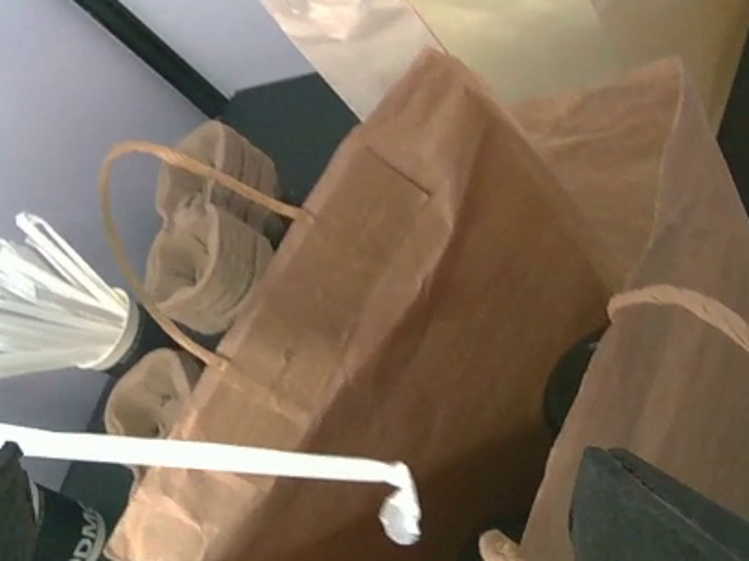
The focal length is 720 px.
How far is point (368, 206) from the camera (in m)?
0.328
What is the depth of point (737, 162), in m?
0.518
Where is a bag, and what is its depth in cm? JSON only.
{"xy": [446, 354], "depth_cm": 38.1}
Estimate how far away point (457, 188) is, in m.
0.342
